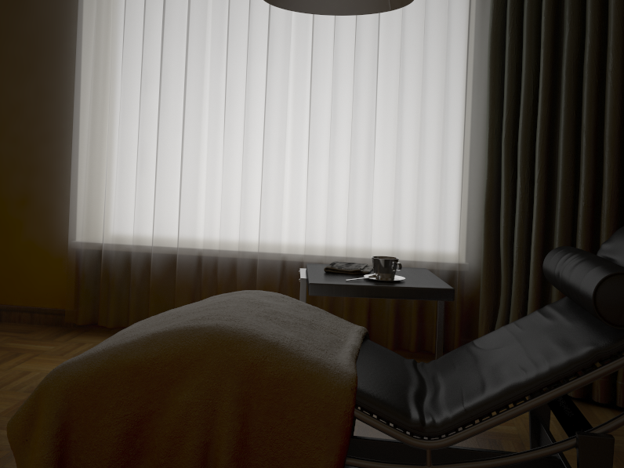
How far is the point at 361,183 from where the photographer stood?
345 cm

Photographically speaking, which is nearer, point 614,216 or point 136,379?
point 136,379

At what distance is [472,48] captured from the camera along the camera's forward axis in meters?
3.32

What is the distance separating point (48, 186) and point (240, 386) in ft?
8.29

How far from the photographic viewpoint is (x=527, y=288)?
313cm

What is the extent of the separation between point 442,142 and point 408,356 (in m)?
1.08

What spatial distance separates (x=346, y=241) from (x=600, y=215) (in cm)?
116

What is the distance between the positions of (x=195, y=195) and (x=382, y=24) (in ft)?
4.20

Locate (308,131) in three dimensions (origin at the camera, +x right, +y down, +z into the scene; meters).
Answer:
(-0.02, -0.52, 3.48)

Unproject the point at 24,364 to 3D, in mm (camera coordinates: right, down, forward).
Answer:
(-1276, 581, 3061)

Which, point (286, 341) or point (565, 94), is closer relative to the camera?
point (286, 341)

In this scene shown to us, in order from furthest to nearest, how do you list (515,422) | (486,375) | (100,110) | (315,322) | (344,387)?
(100,110) > (515,422) > (315,322) > (486,375) > (344,387)

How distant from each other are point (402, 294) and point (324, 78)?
4.75 ft

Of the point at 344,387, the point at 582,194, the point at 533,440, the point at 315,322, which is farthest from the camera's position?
the point at 582,194

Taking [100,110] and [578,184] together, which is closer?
[578,184]

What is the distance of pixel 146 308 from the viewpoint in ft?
12.0

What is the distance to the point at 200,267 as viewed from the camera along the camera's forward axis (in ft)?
11.9

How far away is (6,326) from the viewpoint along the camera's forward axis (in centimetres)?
375

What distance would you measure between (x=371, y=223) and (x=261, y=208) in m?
0.56

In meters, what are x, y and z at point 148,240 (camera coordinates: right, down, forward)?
(-0.87, 0.03, 3.64)

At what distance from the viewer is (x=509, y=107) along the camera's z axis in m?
3.14

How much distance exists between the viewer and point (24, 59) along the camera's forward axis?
12.2 feet

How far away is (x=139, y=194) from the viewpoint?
3.58 metres
